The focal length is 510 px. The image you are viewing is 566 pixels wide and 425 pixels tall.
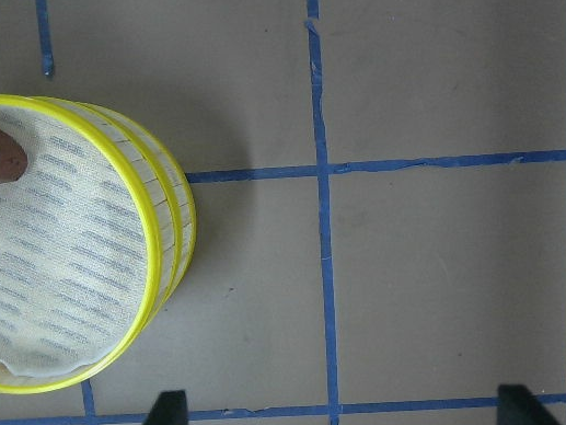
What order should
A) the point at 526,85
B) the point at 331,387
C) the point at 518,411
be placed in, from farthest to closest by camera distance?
the point at 331,387, the point at 526,85, the point at 518,411

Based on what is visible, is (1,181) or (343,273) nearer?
(1,181)

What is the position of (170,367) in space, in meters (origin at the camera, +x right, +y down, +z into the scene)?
(-0.111, 0.153, 0.505)

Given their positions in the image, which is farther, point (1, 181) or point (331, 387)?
point (331, 387)

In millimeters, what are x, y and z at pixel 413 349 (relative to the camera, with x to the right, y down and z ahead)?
(126, 133, 488)

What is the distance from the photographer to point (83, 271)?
40.2 centimetres

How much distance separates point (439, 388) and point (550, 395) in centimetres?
10.8

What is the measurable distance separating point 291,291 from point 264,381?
0.314 feet

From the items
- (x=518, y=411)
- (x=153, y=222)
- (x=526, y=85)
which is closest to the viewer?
(x=518, y=411)

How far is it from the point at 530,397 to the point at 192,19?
0.417 metres

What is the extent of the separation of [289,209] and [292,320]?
4.25 inches

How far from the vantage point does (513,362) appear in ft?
1.588

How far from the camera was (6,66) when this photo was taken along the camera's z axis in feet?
1.548

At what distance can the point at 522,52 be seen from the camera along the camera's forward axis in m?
0.442

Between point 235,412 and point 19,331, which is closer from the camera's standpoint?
point 19,331

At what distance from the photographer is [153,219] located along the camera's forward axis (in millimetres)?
362

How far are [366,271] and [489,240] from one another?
4.66 inches

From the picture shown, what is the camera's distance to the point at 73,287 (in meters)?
0.404

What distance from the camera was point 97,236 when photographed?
39.8cm

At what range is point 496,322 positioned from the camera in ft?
1.573

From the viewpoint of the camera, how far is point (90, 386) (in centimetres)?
51.3

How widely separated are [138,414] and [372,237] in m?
0.294

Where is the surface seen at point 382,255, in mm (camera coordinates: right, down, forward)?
(94, 41, 476)
